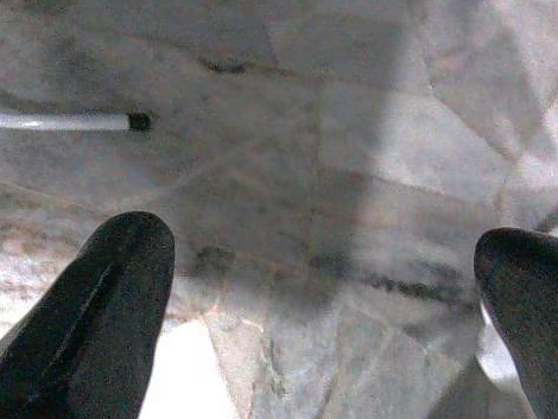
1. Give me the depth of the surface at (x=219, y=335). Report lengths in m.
0.648 metres
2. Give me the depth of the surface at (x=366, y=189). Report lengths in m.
0.691 metres
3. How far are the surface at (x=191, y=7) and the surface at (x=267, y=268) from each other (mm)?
481 millimetres
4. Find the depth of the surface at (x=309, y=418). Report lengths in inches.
23.9 inches
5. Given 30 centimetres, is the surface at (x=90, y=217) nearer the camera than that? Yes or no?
No
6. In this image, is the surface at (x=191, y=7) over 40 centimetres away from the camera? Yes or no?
Yes
